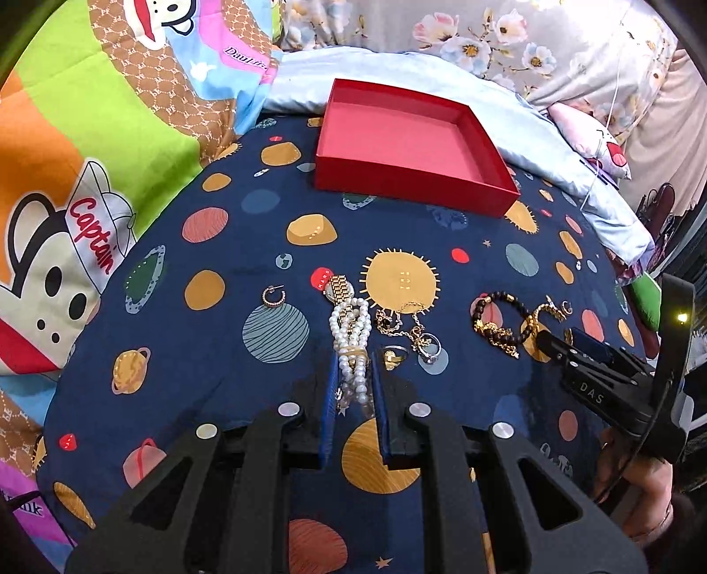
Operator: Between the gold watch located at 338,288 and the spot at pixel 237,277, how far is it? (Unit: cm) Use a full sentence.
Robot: Going straight from the spot at pixel 237,277 to the gold watch located at 338,288 covers 8.2 cm.
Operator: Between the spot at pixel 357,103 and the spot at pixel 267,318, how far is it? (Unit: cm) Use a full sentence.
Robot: Going straight from the spot at pixel 267,318 to the spot at pixel 357,103 covers 39.8 cm.
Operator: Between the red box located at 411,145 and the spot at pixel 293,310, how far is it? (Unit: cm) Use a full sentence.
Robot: Going straight from the spot at pixel 293,310 to the red box located at 411,145 covers 29.9 cm.
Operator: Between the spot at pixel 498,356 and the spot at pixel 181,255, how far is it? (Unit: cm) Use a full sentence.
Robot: Going straight from the spot at pixel 181,255 to the spot at pixel 498,356 covers 28.7 cm.
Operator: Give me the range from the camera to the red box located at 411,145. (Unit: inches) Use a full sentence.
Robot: The distance from the camera to the red box located at 411,145 is 13.8 in.
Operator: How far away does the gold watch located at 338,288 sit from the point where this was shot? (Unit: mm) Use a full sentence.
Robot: Looking through the camera, the gold watch located at 338,288 is about 209 mm away.
